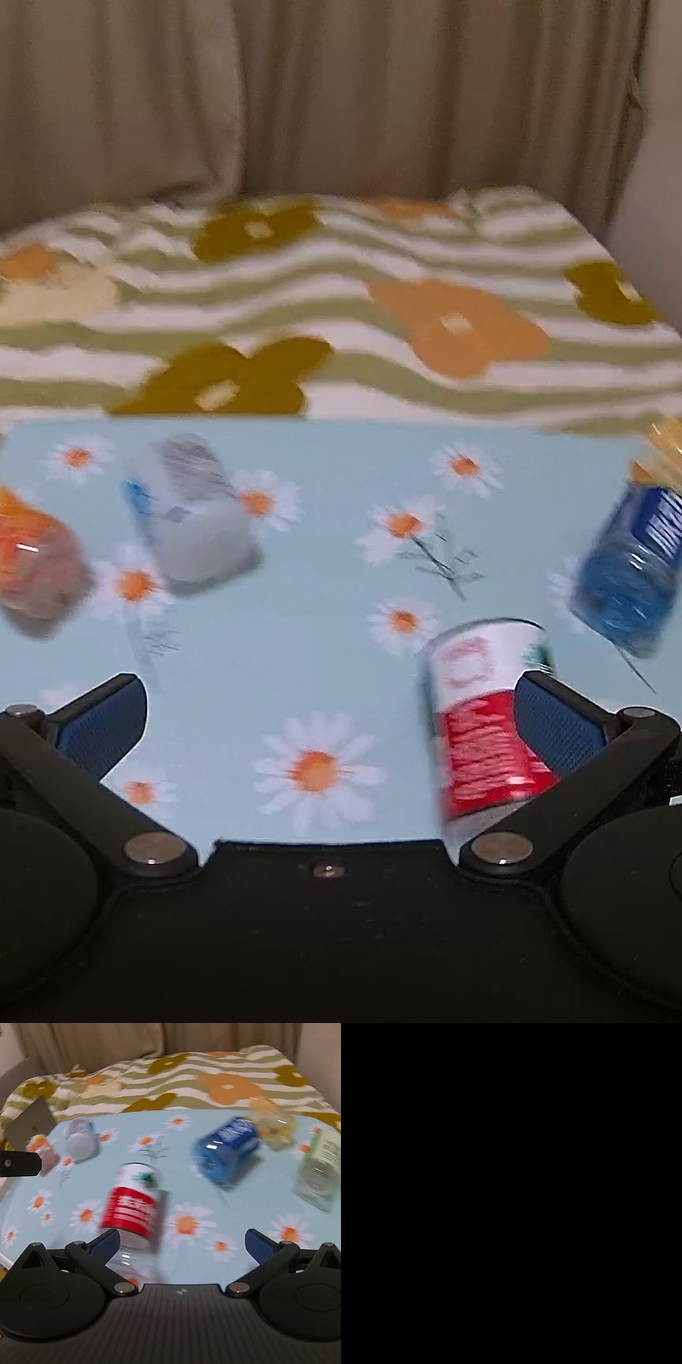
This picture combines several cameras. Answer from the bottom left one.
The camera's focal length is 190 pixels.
(1) Could you estimate how far the counter @ (x=318, y=1228) is from the camera, in cm?
Solution: roughly 19.8cm
(2) From the camera's viewpoint, is pixel (x=310, y=1102) closer in than the red-label cup @ (x=135, y=1206)? True or false?
Solution: false
(3) Depth estimate for the blue cup @ (x=227, y=1151), please. I need it in cm.
Solution: roughly 22.4cm
(4) camera distance: pixel (x=75, y=1079) less than pixel (x=270, y=1320)? True or false?
Solution: false
(5) Which is the far one, pixel (x=64, y=1152) or pixel (x=237, y=1052)?
Solution: pixel (x=237, y=1052)
(6) What is the direct line distance between pixel (x=75, y=1079) and the counter @ (x=318, y=1228), in cm?
Solution: roughly 162.8cm
(7) Which one's further back, pixel (x=79, y=1284) or pixel (x=288, y=1214)?
Solution: pixel (x=288, y=1214)
(8) Could you tell me how far apart the red-label cup @ (x=135, y=1206) and pixel (x=288, y=1214) really are, in cm?
Solution: roughly 19.0cm
